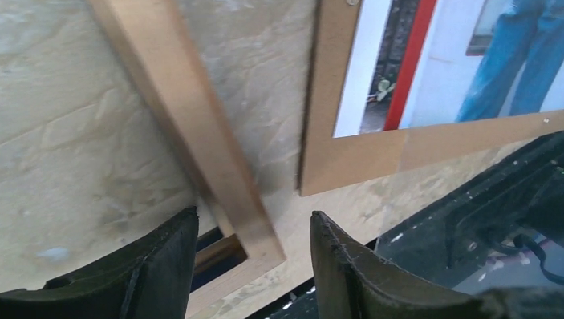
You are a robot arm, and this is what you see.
Let me know the depth of pixel (126,300). [cm] Tell me briefly.
Maybe 7.2 cm.

Say the depth of pixel (543,99). [cm] Tell me briefly.
22.6 cm or so.

Along the viewing direction, how far away is pixel (236,123)? [cm] Answer in a sentence.
It's 13.6 cm away.

In terms of depth, which comes first from the camera: pixel (25,261) or pixel (265,252)? Answer in a sentence.
The nearer one is pixel (25,261).

Which is the more distant of pixel (275,157) and pixel (413,184)? Answer in a sentence.
It's pixel (413,184).

